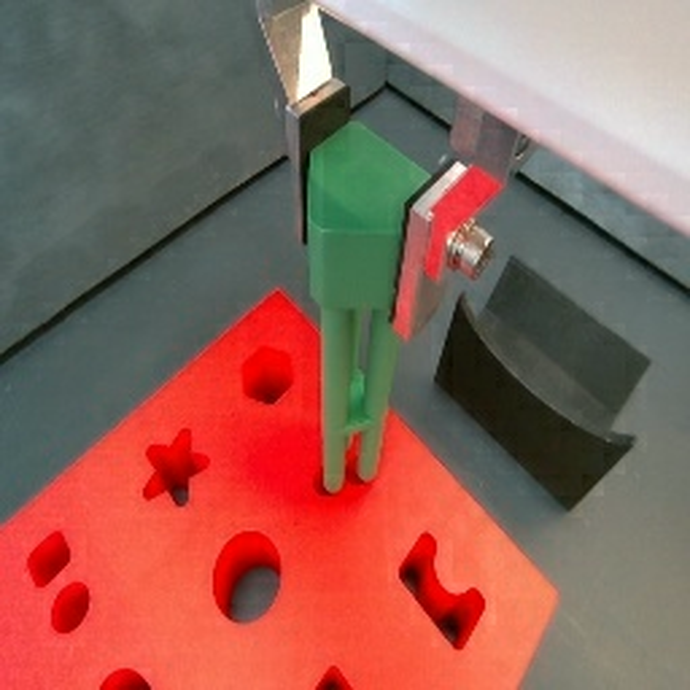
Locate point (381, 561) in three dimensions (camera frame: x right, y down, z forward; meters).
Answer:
(0.024, 0.085, 0.224)

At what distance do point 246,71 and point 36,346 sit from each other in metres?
0.274

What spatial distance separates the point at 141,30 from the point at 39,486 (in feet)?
0.965

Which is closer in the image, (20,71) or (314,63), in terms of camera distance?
(314,63)

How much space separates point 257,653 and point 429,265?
6.50 inches

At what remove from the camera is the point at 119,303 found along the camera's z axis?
361 millimetres

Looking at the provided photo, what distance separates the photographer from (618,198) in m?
0.406

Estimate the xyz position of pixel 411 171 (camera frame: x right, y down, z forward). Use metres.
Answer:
(0.023, -0.042, 0.133)

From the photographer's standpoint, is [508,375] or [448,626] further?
[508,375]

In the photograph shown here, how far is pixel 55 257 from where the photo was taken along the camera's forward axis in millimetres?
342

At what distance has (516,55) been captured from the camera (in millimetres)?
65

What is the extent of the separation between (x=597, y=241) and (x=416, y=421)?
0.255 metres

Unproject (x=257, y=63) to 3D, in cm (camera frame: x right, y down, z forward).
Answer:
(-8.2, -22.1, 43.3)

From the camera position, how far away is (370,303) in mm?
137

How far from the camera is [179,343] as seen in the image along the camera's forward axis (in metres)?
0.344

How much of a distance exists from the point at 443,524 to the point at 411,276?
0.147m

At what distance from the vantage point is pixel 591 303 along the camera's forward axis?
0.382 meters

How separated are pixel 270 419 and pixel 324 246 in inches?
5.90

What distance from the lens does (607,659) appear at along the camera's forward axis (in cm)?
25.2

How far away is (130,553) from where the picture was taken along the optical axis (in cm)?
22.1

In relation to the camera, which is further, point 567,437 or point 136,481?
point 567,437

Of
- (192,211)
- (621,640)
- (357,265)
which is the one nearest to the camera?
(357,265)

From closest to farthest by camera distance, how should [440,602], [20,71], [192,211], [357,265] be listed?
[357,265], [440,602], [20,71], [192,211]
